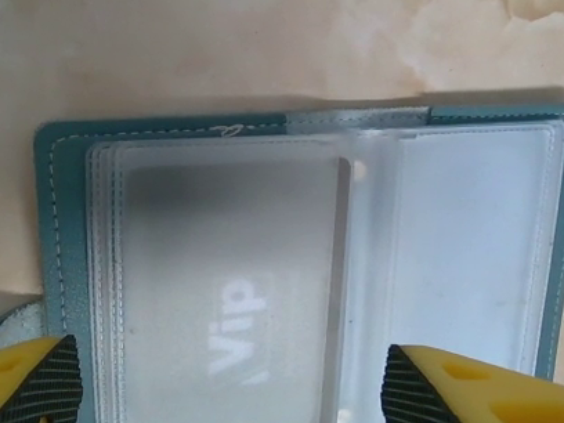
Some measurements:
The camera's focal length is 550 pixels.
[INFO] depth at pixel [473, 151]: 15.2 centimeters
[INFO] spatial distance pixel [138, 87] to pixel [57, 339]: 5.8 centimeters
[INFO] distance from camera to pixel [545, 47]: 16.5 centimeters
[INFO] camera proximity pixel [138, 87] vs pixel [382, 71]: pixel [138, 87]
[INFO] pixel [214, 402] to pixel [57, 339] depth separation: 5.2 centimeters
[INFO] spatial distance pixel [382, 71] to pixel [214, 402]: 9.5 centimeters
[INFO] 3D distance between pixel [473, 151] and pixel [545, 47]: 4.4 centimeters
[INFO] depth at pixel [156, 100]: 12.0 centimeters
